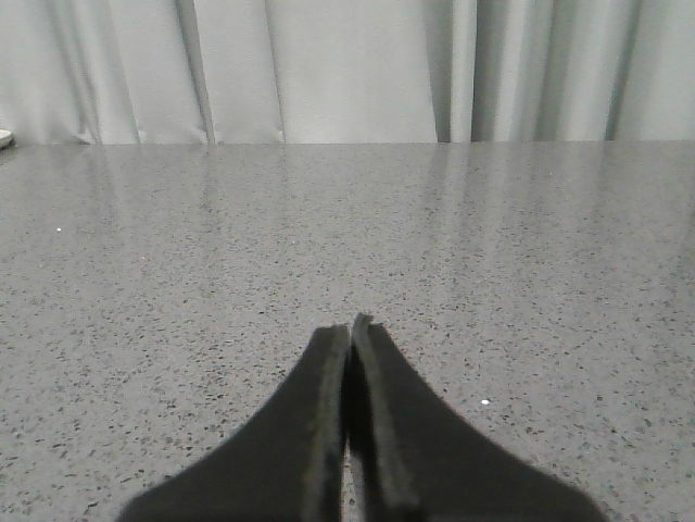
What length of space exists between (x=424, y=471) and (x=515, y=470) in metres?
0.01

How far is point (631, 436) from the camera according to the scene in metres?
0.21

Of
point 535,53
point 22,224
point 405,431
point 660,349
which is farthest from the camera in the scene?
point 535,53

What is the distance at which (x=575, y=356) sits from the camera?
0.26m

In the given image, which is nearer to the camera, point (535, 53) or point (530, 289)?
point (530, 289)

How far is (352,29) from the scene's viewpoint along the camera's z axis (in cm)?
62.6

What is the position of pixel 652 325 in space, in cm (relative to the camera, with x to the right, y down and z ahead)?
(16.2, 4.7, 28.6)

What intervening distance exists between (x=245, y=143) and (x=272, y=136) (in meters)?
0.03

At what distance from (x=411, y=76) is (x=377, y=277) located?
381 mm

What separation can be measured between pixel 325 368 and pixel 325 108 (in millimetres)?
602

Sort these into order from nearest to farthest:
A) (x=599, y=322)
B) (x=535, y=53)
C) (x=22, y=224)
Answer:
(x=599, y=322) < (x=22, y=224) < (x=535, y=53)

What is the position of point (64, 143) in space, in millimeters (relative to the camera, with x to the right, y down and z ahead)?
(-358, -118, 677)

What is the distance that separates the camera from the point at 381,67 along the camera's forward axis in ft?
2.10

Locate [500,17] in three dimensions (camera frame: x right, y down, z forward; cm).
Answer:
(18.3, -26.5, 64.9)

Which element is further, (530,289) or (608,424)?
(530,289)

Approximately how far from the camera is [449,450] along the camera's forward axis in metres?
0.07

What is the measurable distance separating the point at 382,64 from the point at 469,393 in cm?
48.6

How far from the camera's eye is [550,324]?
0.946 ft

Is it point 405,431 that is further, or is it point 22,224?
point 22,224

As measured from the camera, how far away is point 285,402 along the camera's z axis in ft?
0.27

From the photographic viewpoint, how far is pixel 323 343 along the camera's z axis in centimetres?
10.6

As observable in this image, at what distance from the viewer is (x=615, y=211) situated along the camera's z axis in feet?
1.46

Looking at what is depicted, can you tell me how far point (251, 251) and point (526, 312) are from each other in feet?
0.62
